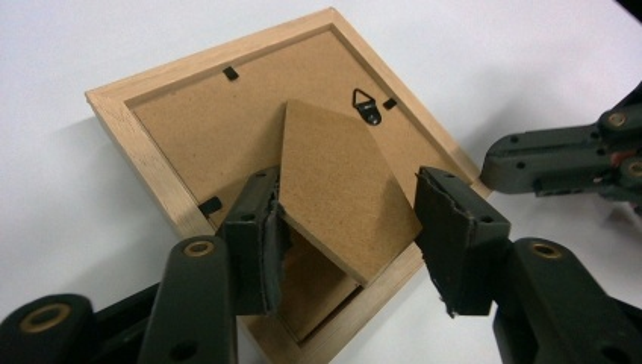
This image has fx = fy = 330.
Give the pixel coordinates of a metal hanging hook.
(367, 103)
